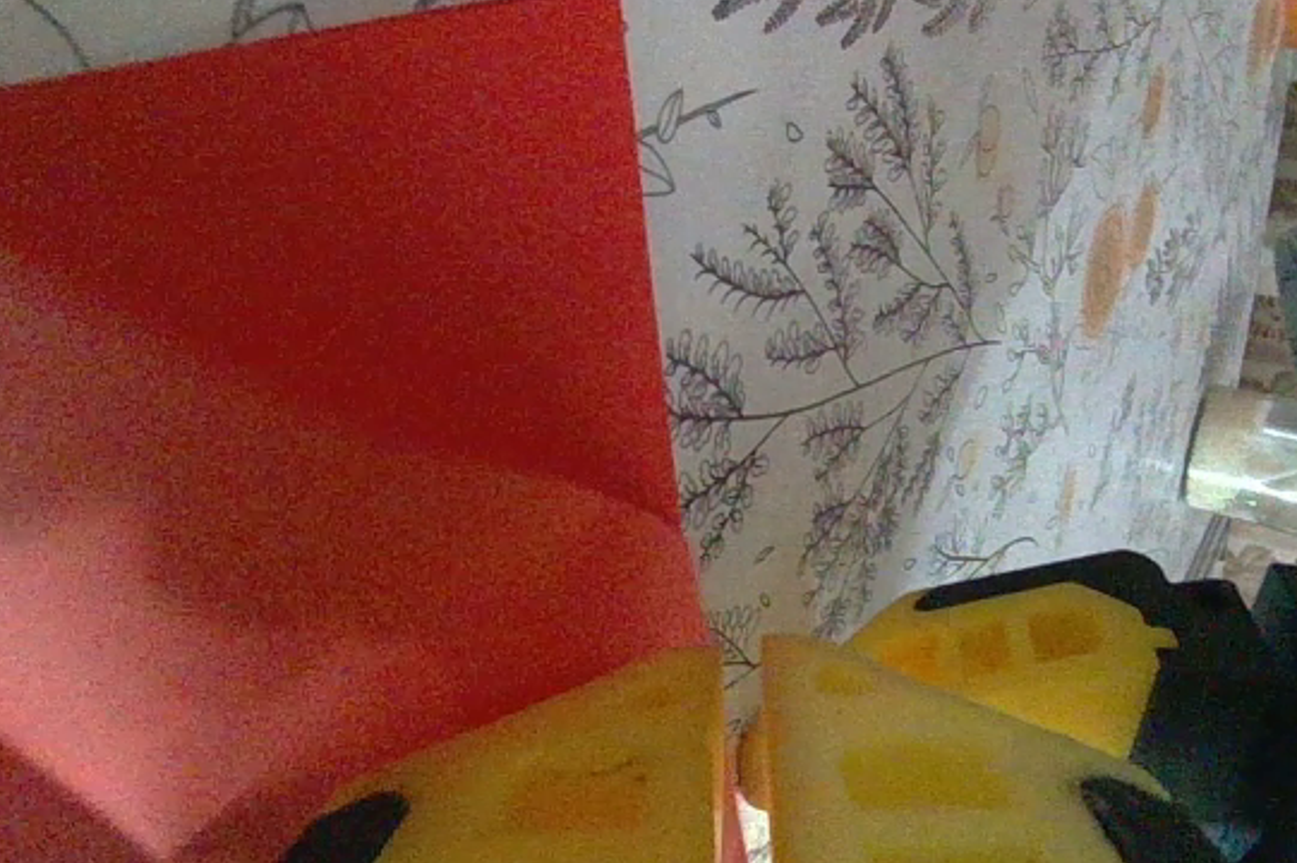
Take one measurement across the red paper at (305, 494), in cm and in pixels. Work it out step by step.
Real size ≈ 5.9 cm
Edge pixels: (245, 47), (343, 776)
Apparent size = √((343 - 245)² + (776 - 47)²) = 736 px
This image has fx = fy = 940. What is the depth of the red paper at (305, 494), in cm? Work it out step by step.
Depth = focal length · real size / apparent size = 940 · 5.9 / 736 = 7.5 cm
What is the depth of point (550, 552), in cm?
9.4
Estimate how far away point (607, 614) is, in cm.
10.3
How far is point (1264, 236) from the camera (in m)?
0.583
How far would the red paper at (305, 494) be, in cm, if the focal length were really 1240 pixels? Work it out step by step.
Depth = focal length · real size / apparent size = 1240 · 5.9 / 736 = 9.9 cm
